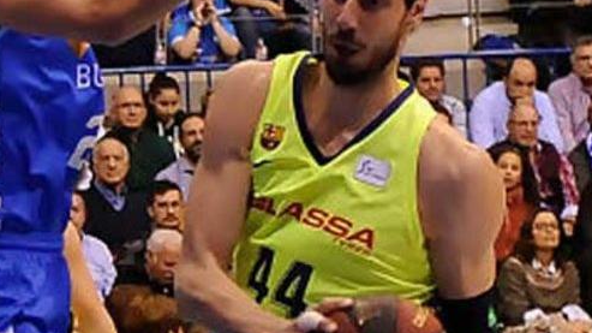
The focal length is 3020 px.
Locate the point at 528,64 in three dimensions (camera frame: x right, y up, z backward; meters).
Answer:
(1.43, 0.63, -18.51)

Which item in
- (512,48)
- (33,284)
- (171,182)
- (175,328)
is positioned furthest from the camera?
(512,48)

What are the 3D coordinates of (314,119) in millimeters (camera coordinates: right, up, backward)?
(40, 105, -6746)

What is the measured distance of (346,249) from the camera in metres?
6.68

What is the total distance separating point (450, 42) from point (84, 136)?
15.7m

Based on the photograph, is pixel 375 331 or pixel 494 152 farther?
pixel 494 152

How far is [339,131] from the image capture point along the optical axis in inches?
265

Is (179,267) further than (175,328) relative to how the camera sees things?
No

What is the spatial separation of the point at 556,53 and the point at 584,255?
3.60 metres

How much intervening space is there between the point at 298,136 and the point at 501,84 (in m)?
12.0

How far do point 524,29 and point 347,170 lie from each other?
1420 cm

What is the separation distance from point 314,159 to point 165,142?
11016mm

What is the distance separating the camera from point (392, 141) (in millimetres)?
6710

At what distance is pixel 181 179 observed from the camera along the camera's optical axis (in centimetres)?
1743

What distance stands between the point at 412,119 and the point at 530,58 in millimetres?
12823

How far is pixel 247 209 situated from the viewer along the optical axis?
22.2 ft

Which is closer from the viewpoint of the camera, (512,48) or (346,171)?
(346,171)

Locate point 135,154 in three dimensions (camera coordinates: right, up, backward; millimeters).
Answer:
(-939, 70, -17615)

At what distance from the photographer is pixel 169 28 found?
1951cm

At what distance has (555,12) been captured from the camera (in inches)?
816

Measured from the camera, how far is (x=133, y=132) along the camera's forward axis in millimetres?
17754

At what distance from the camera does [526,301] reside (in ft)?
52.1

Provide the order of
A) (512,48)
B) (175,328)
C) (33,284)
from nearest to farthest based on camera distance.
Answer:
(33,284)
(175,328)
(512,48)
